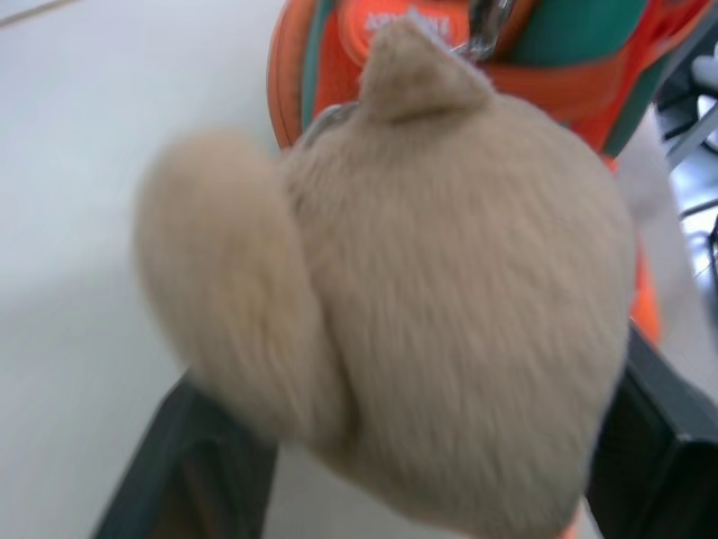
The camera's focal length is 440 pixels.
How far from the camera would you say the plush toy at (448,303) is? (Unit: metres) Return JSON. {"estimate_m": 0.056}
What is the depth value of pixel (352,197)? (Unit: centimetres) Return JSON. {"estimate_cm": 6.3}
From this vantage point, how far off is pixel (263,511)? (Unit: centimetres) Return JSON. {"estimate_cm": 7.2}
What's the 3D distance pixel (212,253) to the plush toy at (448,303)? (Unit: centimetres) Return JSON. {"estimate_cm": 3.1}
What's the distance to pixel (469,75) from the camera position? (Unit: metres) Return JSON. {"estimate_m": 0.062}
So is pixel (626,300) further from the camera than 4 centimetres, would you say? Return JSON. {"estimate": true}
